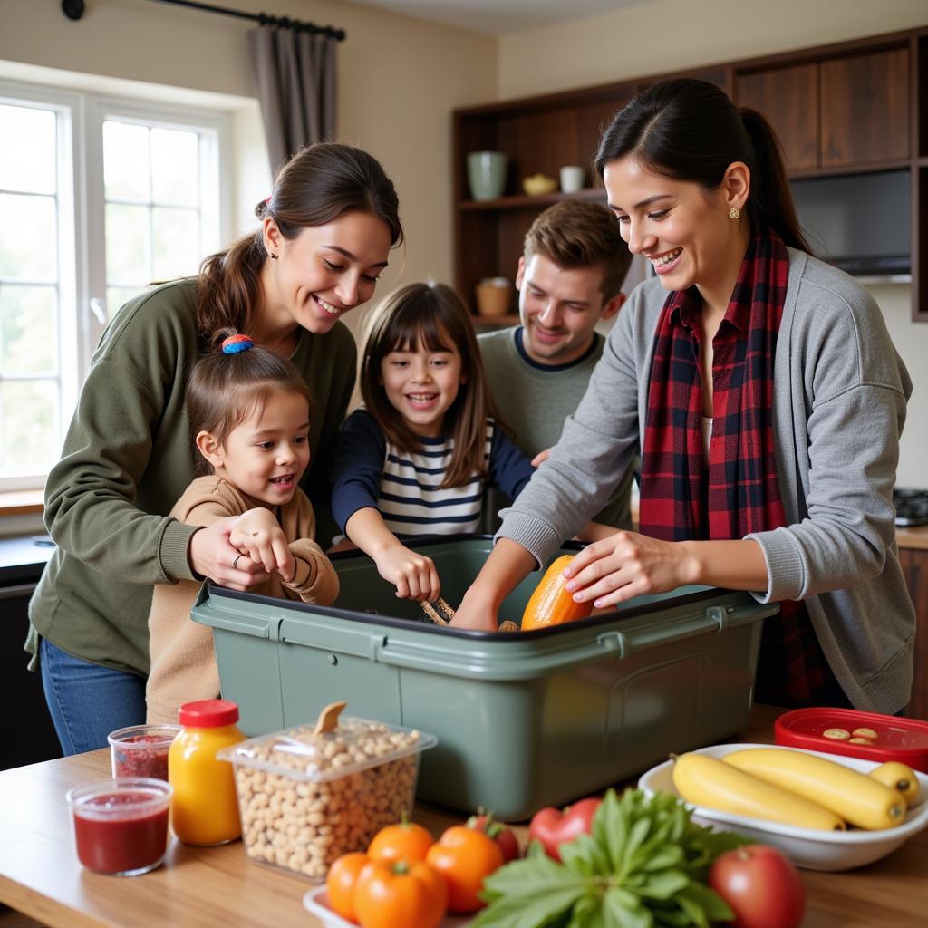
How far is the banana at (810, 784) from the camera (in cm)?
109.0
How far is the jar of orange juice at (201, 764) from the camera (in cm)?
112.9
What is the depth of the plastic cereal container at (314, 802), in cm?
104.0
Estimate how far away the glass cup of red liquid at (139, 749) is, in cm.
122.3
